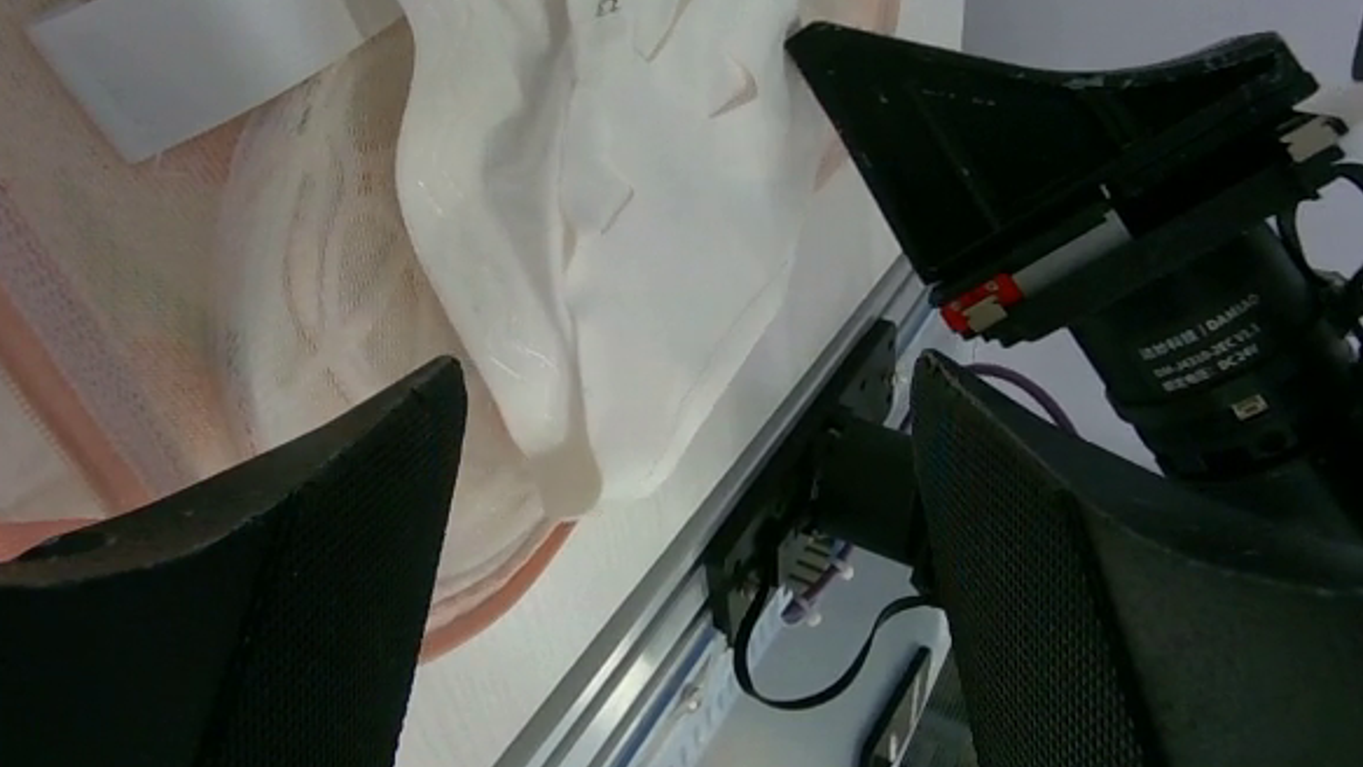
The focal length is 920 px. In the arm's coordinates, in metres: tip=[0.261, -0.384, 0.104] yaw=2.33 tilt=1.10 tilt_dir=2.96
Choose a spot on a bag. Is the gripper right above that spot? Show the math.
Bag: pixel (164, 302)
Going straight down, the gripper lands at: (342, 281)
Offset right in the image ≈ -0.041 m
Offset up in the image ≈ 0.011 m, after correcting for the viewing angle (in raw pixels, the point is below the landing spot)
Image right, in the arm's axes = (cos(yaw), sin(yaw)) = (cos(2.33), sin(2.33)) = (-0.688, 0.725)
Image up, in the arm's axes = (-sin(yaw), cos(yaw)) = (-0.725, -0.688)
Move = offset right · image right + offset up · image up = -0.041 · (-0.688, 0.725) + 0.011 · (-0.725, -0.688) = (0.020, -0.037) m
Goal = tip + move = (0.261, -0.384) + (0.020, -0.037) = (0.281, -0.421) m
Distance to move = √(0.020² + (-0.037)²) = 0.042 m
Lined up (within 0.02 m)? 0.042 ≥ 0.02, so no
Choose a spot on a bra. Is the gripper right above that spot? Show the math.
Bra: pixel (562, 115)
Going straight down, the gripper lands at: (342, 281)
Offset right in the image ≈ 0.036 m
Offset up in the image ≈ 0.032 m
Image right, in the arm's axes = (cos(yaw), sin(yaw)) = (cos(2.33), sin(2.33)) = (-0.688, 0.725)
Image up, in the arm's axes = (-sin(yaw), cos(yaw)) = (-0.725, -0.688)
Move = offset right · image right + offset up · image up = 0.036 · (-0.688, 0.725) + 0.032 · (-0.725, -0.688) = (-0.048, 0.004) m
Goal = tip + move = (0.261, -0.384) + (-0.048, 0.004) = (0.213, -0.380) m
Distance to move = √((-0.048)² + 0.004²) = 0.048 m
Lined up (within 0.02 m)? 0.048 ≥ 0.02, so no
